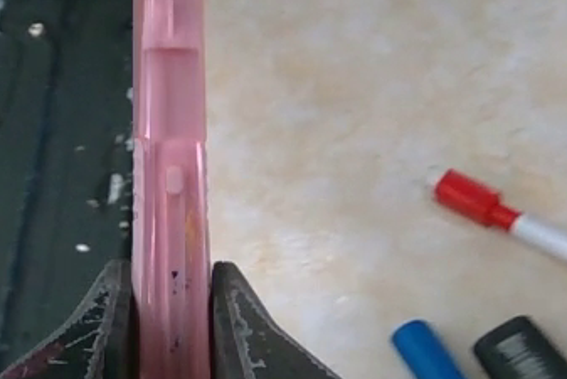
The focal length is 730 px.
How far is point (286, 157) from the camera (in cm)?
34.6
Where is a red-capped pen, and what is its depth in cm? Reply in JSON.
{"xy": [562, 248], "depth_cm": 26.5}
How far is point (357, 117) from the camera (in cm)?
34.2
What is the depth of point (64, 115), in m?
0.421
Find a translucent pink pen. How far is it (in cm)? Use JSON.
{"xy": [170, 159], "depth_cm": 12.2}
